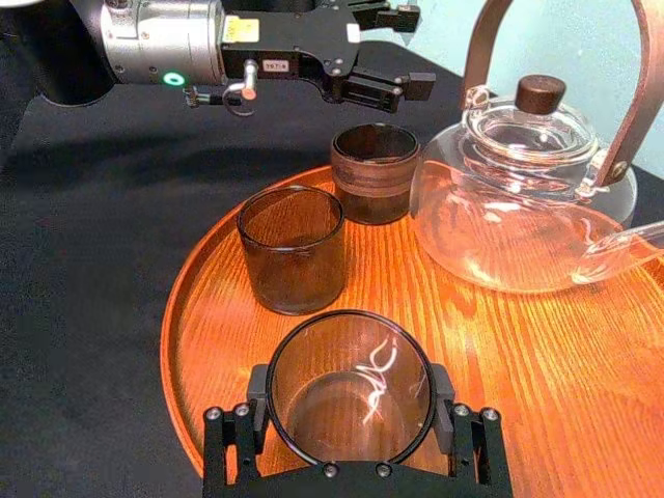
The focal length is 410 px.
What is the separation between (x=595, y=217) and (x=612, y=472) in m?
0.131

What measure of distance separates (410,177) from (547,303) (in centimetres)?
13.0

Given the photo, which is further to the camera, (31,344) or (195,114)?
(195,114)

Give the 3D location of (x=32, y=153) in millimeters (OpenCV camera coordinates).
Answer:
(-350, -119, 470)

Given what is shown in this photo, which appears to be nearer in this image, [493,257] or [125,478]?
[125,478]

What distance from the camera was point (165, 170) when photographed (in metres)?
0.428

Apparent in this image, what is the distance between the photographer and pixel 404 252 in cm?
31.3

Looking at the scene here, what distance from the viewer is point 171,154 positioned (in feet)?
1.498

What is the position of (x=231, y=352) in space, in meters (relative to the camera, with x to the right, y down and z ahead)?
(-0.062, 0.059, 0.247)

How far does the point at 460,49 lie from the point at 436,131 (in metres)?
0.224

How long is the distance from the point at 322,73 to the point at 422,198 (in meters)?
0.114

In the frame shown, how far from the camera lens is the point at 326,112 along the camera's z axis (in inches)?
20.83

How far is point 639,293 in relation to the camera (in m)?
0.271

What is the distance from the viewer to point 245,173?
41.7cm

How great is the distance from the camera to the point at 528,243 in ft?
0.796

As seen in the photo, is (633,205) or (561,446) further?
(633,205)

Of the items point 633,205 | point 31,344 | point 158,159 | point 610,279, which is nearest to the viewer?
point 633,205

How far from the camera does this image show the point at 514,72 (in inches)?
20.70

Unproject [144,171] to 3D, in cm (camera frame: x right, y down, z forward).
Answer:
(-20.0, -8.8, 42.8)

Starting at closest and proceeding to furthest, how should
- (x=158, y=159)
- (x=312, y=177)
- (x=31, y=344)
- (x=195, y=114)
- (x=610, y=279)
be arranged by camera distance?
(x=31, y=344) → (x=610, y=279) → (x=312, y=177) → (x=158, y=159) → (x=195, y=114)

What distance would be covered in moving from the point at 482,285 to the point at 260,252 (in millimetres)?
148

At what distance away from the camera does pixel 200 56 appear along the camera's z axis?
0.926 feet

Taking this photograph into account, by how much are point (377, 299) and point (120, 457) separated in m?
0.171
